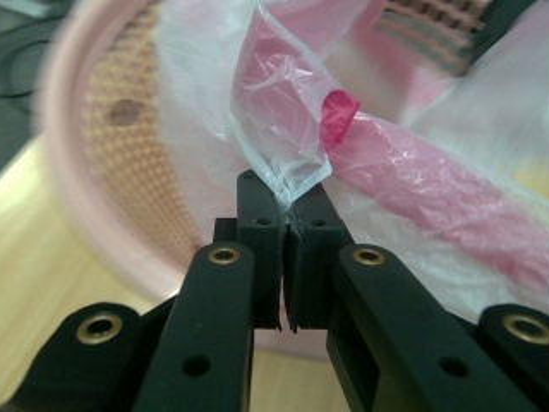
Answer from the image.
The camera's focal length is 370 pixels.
Camera distance of the spot at pixel (96,206)? A rough figure will do.
It's about 14 cm away.
Is the spot at pixel (361,126) in excess of 39 cm from the lens?
no
Depth reading at the spot at pixel (138,230)? A rough figure will do.
Looks like 15 cm.
Would you say the spot at pixel (289,294) or the spot at pixel (271,366) is farther from the camera?
The spot at pixel (271,366) is deeper.
Given the spot at pixel (67,55) and the spot at pixel (55,323), return the one closer to the camera.
The spot at pixel (67,55) is in front.
The spot at pixel (138,230) to the spot at pixel (67,55), how far? A rough figure will do.
My estimate is 10 cm.
